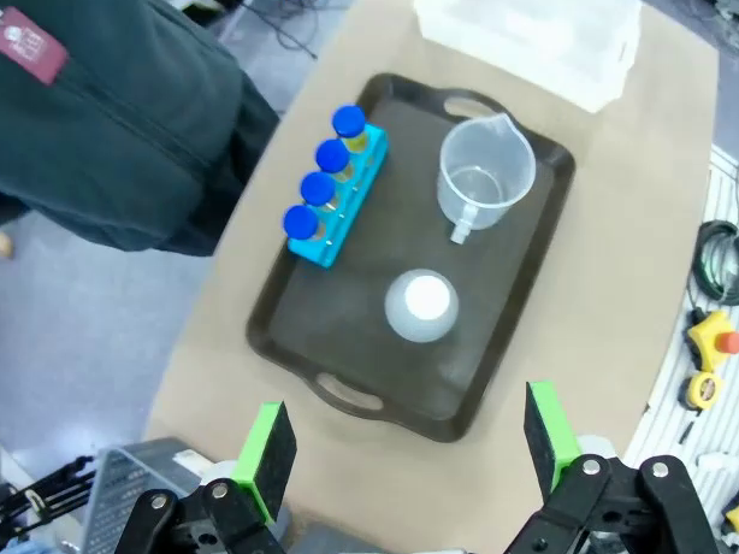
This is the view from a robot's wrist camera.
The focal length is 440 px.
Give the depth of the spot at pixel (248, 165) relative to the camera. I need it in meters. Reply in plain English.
In camera coordinates, the spot at pixel (248, 165) has a depth of 0.726 meters.
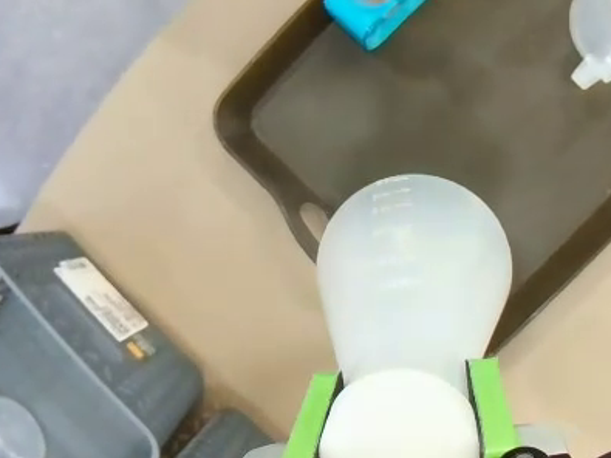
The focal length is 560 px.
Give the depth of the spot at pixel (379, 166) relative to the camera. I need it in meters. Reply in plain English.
In camera coordinates, the spot at pixel (379, 166) has a depth of 0.427 meters.
